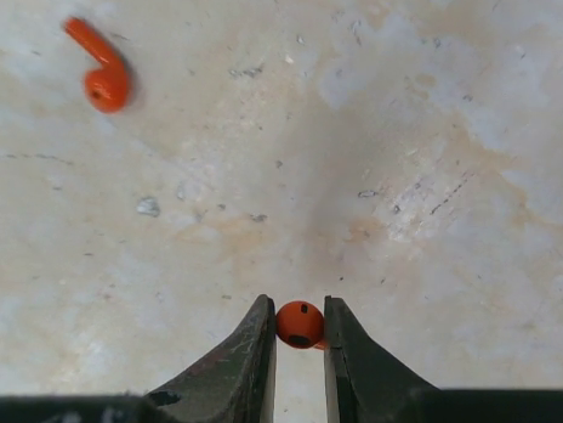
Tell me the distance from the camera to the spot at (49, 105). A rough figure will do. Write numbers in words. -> Eighteen centimetres
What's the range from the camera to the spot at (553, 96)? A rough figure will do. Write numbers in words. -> Sixteen centimetres
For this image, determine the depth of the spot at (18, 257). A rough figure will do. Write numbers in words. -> Twenty centimetres
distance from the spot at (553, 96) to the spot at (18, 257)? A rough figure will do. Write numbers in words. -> Twenty-two centimetres
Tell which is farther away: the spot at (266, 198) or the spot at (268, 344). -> The spot at (266, 198)
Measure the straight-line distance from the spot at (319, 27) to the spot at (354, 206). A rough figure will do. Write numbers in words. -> Six centimetres
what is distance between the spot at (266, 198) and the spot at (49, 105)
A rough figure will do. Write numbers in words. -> Nine centimetres
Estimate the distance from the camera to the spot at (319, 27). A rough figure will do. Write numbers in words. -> Sixteen centimetres
